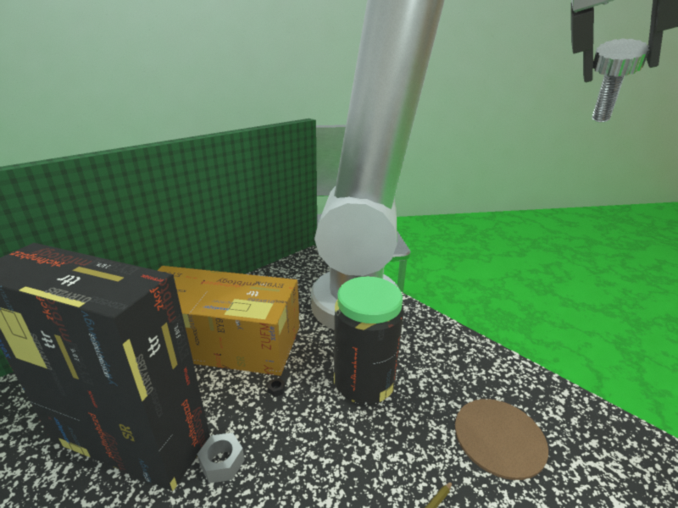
1. Estimate how far the nut @ <277, 390> lies from the point at <231, 455> in the physical scene. Answer in cm.
9.8 cm
2. Estimate how far the box @ <103, 359> lies from the jar @ <367, 339> in the physical scene. Answer in cm.
24.0 cm
3. Estimate how far the point at <266, 21> lies from the point at <486, 460> in the physical scene. Answer in cm.
237.8 cm
4. Estimate how far the point at <505, 379> lies from the point at <105, 42> in the physical scene. Answer in cm.
252.0 cm
5. Estimate how far the point at <360, 255> lies from the point at <219, 328> in the physical scene. Answer in cm.
20.3 cm
